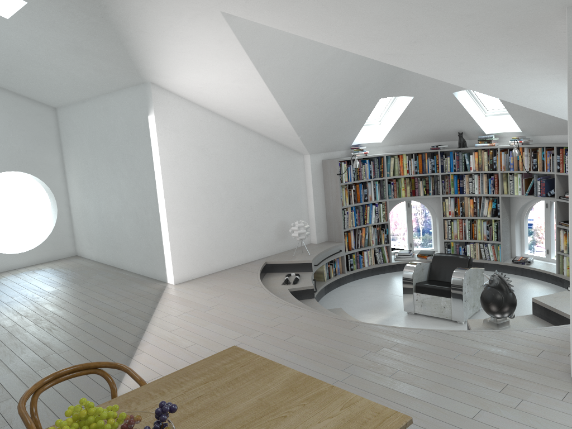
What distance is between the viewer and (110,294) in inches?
249

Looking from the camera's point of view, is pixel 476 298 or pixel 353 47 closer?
pixel 353 47

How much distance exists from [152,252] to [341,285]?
3.09 meters

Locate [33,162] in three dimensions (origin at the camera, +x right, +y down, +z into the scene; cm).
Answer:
(-427, -63, 837)

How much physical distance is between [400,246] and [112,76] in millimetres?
20941

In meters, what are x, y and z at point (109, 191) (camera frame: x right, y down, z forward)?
(-2.67, -0.12, 7.50)

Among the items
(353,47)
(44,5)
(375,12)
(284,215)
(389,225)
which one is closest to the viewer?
(375,12)

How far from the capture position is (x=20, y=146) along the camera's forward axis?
8.22 meters

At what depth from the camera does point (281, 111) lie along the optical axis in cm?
619

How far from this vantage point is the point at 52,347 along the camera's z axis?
472 centimetres

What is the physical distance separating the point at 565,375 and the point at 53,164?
8095mm

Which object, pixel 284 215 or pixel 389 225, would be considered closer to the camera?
pixel 284 215

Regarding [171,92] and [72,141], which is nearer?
[171,92]

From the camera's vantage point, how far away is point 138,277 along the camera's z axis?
6.99 meters

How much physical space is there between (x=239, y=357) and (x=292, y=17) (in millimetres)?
2719

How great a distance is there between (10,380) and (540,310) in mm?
4842

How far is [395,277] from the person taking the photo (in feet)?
27.1

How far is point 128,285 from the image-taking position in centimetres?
664

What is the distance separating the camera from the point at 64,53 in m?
5.82

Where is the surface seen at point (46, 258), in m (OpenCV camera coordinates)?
(-4.15, 1.01, 8.56)

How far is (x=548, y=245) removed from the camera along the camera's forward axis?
308 inches

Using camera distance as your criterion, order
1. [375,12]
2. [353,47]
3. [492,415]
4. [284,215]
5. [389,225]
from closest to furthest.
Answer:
1. [492,415]
2. [375,12]
3. [353,47]
4. [284,215]
5. [389,225]

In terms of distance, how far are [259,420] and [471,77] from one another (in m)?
3.52
